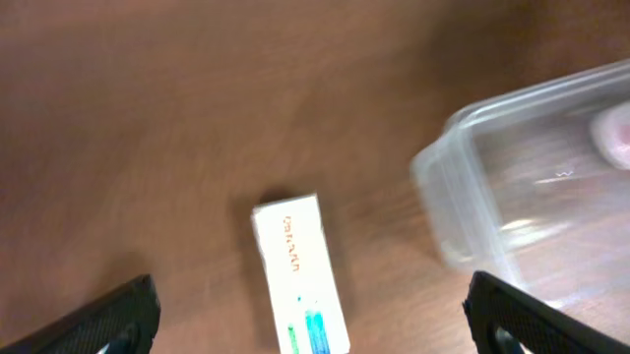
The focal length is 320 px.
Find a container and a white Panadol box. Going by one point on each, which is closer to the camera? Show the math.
Container: pixel (526, 192), depth ≈ 30.2 cm
White Panadol box: pixel (311, 329), depth ≈ 23.8 cm
Compare the depths: 23.8 < 30.2
Answer: white Panadol box
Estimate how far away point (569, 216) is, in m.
0.302
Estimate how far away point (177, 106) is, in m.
0.285
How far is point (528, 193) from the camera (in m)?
0.302
